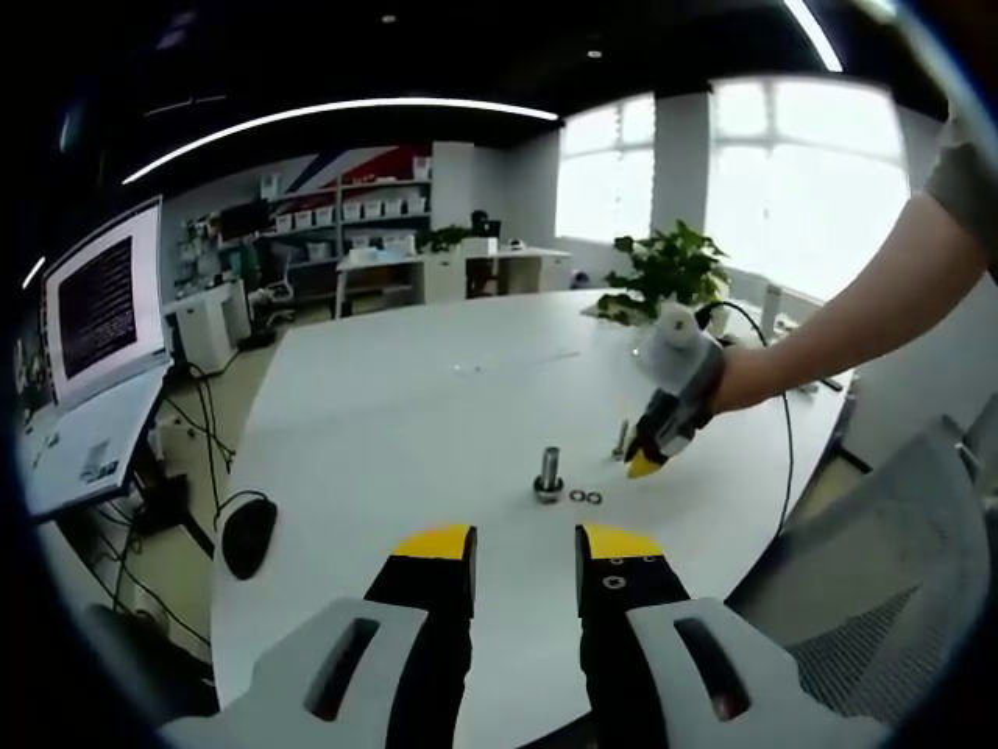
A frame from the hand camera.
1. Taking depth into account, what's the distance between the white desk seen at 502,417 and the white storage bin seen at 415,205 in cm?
520.2
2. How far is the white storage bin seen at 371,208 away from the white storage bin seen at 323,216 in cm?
79.0
